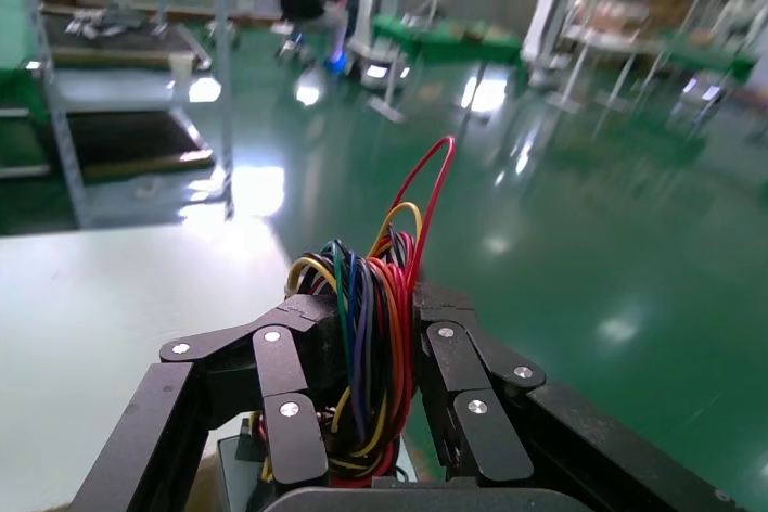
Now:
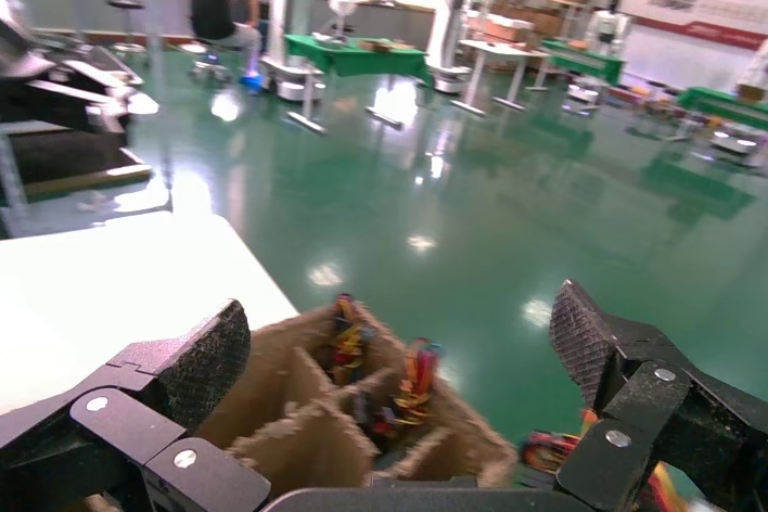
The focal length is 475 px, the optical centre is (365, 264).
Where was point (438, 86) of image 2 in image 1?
[533, 78]
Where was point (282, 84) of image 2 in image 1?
[365, 70]
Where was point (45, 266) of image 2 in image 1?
[71, 267]
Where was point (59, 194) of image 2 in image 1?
[120, 177]
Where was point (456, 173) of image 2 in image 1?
[541, 173]
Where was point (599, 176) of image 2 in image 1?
[711, 191]
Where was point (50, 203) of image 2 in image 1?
[109, 187]
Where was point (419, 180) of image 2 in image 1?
[500, 179]
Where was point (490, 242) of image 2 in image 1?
[574, 259]
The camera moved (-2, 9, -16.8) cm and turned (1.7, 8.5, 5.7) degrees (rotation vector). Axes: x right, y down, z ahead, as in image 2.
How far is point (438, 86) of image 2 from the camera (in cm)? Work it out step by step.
Same point in image 1: (533, 78)
Lens distortion: small
Without the rotation = (533, 78) rotated by (-1.7, -8.5, -5.7) degrees = (438, 89)
Parallax in y = 89 - 86 = 3 px, too small to triangulate
Estimated depth: about 559.9 cm
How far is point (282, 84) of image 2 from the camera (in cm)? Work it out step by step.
Same point in image 1: (365, 70)
Lens distortion: small
Without the rotation = (365, 70) rotated by (-1.7, -8.5, -5.7) degrees = (276, 88)
Parallax in x = 276 - 282 = -6 px, too small to triangulate
Estimated depth: about 415.5 cm
